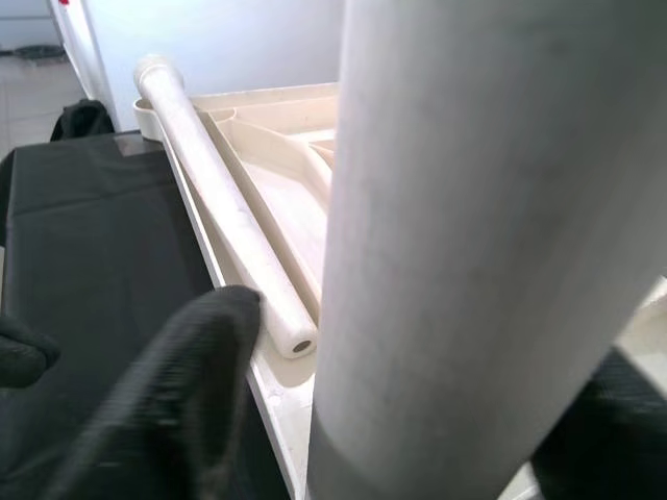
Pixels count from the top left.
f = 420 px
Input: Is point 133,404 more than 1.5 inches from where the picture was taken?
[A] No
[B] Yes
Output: B
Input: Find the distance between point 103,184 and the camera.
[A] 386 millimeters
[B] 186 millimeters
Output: A
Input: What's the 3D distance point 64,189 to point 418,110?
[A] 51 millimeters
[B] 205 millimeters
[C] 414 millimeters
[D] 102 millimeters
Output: C
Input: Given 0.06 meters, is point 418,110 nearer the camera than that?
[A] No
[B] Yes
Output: B
